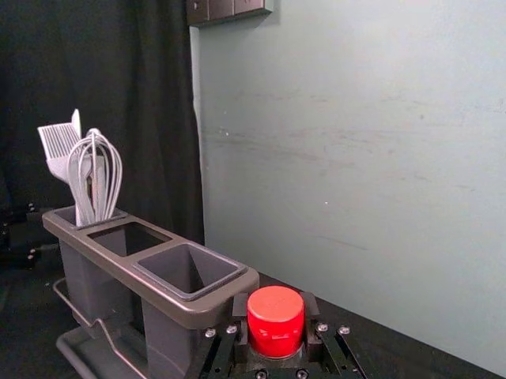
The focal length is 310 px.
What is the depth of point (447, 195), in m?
0.585
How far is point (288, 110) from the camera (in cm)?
75.8
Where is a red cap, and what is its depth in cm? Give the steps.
Location: (275, 316)
Edges: (275, 285), (278, 358)
Size in the image = sqrt((278 - 275)^2 + (358 - 285)^2) = 73 px
Actual size: about 3.0 cm
Distance from the camera = focal length * actual size / size in the image = 310 * 3.0 / 73 = 12.7 cm
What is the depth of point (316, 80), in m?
0.694
